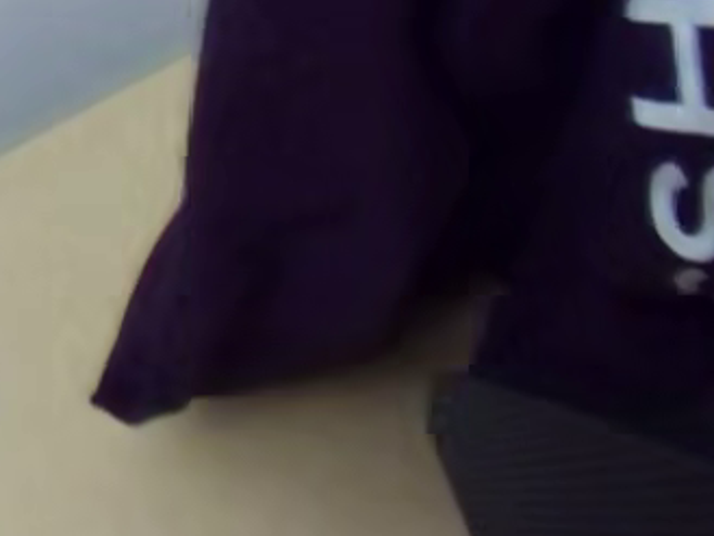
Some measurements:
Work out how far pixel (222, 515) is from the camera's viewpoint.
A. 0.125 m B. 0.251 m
B.
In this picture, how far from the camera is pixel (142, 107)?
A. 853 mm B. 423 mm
B.
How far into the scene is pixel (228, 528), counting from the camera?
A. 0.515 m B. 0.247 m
B.
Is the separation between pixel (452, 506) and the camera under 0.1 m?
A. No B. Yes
A.
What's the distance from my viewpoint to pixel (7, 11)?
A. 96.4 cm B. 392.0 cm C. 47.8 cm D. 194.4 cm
C.
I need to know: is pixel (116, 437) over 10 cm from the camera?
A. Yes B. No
A.
